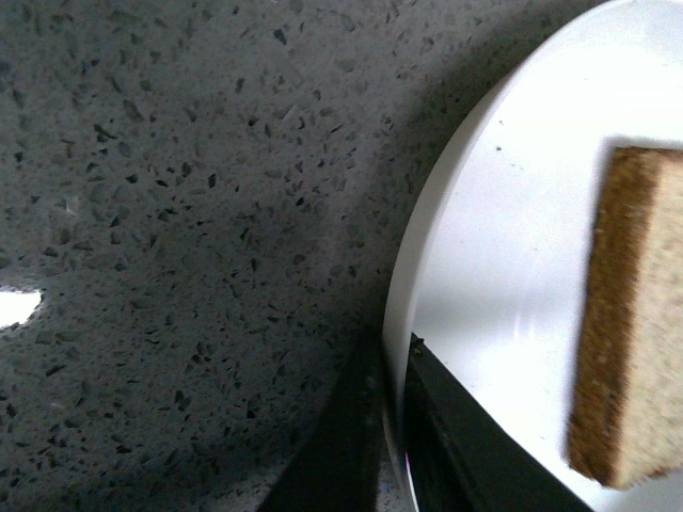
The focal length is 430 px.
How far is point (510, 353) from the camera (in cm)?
12.1
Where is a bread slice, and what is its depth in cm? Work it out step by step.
Position in the image: (626, 415)
Opposite edges: (625, 148), (625, 488)
Apparent span = 488 - 148 = 340 px
Real span ≈ 10.1 cm
Distance from the camera = focal length · real span / apparent span = 430 · 10.1 / 340 = 12.8 cm
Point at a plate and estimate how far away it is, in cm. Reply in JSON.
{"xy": [489, 276], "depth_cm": 11.4}
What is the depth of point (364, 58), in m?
0.093
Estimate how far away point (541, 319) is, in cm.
12.4
